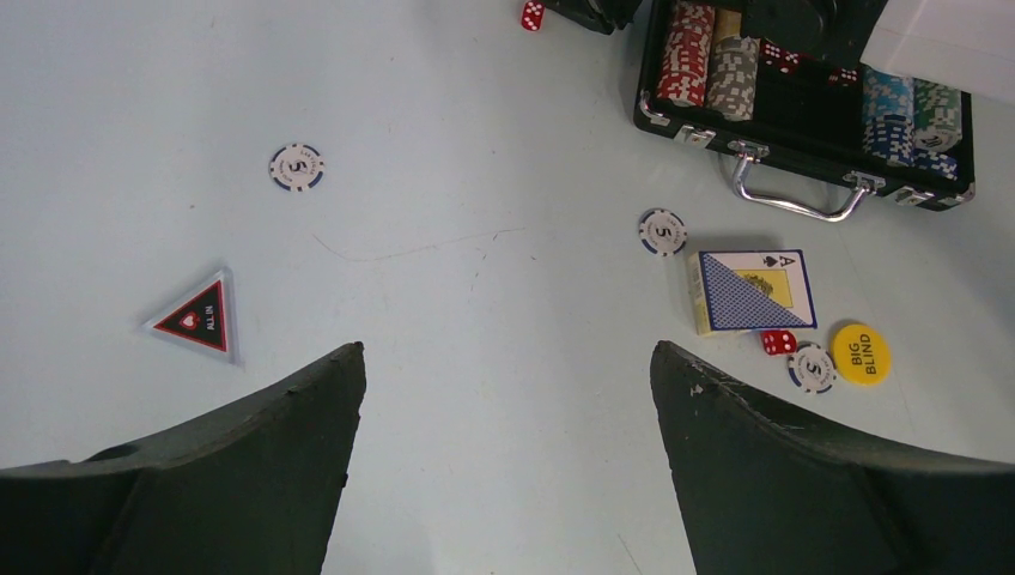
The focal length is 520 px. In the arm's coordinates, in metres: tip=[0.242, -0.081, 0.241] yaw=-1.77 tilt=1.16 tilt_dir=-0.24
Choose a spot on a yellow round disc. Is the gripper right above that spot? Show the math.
Yellow round disc: pixel (861, 352)
Going straight down, the gripper lands at: (474, 407)
Gap right in the image ≈ 0.313 m
Gap up in the image ≈ 0.045 m
Image right, in the arm's axes = (cos(yaw), sin(yaw)) = (cos(-1.77), sin(-1.77)) = (-0.198, -0.980)
Image up, in the arm's axes = (-sin(yaw), cos(yaw)) = (0.980, -0.198)
Move = gap right · image right + gap up · image up = 0.313 · (-0.198, -0.980) + 0.045 · (0.980, -0.198) = (-0.018, -0.316) m
Target = tip + move = (0.242, -0.081) + (-0.018, -0.316) = (0.224, -0.397) m
Length of the move = √((-0.018)² + (-0.316)²) = 0.317 m
Lined up (within 0.02 m)? 0.317 ≥ 0.02, so no
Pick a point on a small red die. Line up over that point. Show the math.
Small red die: pixel (777, 340)
Going straight down, the gripper lands at: (474, 407)
Gap right in the image ≈ 0.239 m
Gap up in the image ≈ 0.052 m
Image right, in the arm's axes = (cos(yaw), sin(yaw)) = (cos(-1.77), sin(-1.77)) = (-0.198, -0.980)
Image up, in the arm's axes = (-sin(yaw), cos(yaw)) = (0.980, -0.198)
Move = gap right · image right + gap up · image up = 0.239 · (-0.198, -0.980) + 0.052 · (0.980, -0.198) = (0.004, -0.245) m
Target = tip + move = (0.242, -0.081) + (0.004, -0.245) = (0.246, -0.326) m
Length of the move = √(0.004² + (-0.245)²) = 0.245 m
Lined up before moving (within 0.02 m)? 0.245 ≥ 0.02, so no
